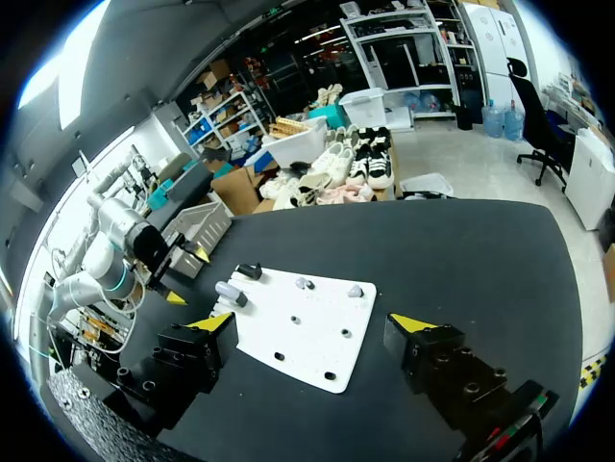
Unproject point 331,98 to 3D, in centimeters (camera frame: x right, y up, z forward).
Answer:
(14.6, 108.6, 126.1)

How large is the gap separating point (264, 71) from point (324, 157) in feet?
10.727

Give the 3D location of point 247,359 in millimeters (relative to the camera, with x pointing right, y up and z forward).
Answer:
(-104, -190, 276)

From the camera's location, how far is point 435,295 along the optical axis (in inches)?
9.04

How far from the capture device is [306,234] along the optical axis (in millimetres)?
419

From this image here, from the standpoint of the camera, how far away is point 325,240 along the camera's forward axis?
1.262 ft

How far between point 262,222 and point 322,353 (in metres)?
0.375

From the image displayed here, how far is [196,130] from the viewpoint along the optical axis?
142.00 inches

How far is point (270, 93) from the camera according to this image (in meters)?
2.897

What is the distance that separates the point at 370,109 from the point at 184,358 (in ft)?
4.708

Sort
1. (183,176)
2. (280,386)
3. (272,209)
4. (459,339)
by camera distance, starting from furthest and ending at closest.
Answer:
1. (183,176)
2. (272,209)
3. (280,386)
4. (459,339)

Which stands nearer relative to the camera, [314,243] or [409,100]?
[314,243]

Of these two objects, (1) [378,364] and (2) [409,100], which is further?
(2) [409,100]

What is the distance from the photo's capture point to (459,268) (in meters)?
0.235

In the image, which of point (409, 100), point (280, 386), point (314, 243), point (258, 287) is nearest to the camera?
point (280, 386)

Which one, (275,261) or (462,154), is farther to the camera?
(462,154)

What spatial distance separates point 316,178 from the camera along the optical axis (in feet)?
2.905

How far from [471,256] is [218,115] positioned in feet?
13.934

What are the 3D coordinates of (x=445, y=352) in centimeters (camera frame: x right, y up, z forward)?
(6.2, -5.2, 6.9)

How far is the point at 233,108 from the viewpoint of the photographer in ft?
9.807

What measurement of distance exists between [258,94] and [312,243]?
11.470 ft

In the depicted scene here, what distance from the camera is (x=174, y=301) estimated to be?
300mm

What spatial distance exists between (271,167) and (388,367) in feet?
7.030
